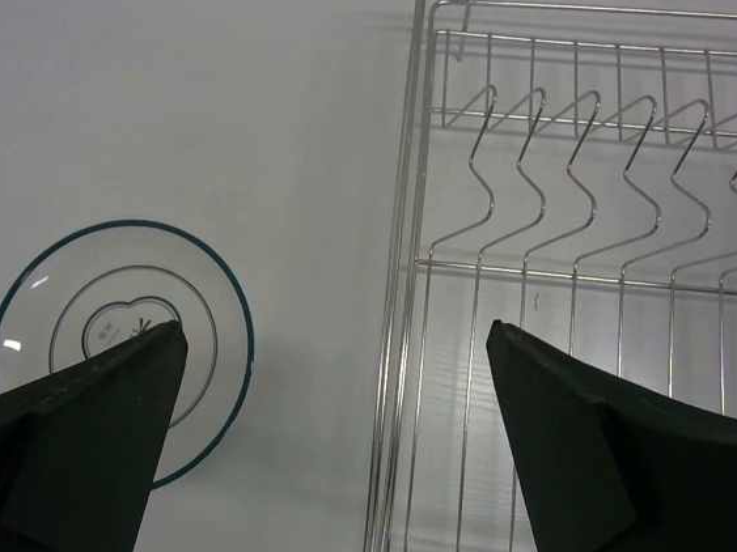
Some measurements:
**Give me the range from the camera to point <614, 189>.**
36.5 cm.

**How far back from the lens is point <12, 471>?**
7.3 cm.

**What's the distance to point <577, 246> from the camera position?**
35.7 cm.

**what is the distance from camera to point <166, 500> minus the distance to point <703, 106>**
-4.9 cm.

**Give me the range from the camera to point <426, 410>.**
33.6 cm.

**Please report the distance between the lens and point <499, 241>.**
35.9 cm.

